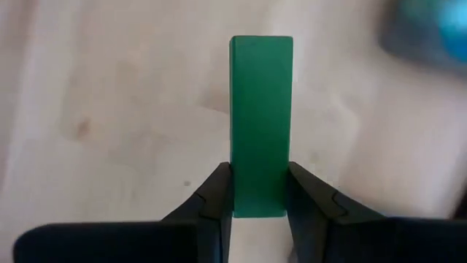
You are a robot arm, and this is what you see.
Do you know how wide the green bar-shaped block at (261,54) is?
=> Close to 2.3 centimetres.
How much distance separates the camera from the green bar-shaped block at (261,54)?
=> I'd estimate 8.8 centimetres.
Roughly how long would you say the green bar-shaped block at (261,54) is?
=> 7.1 centimetres or so.
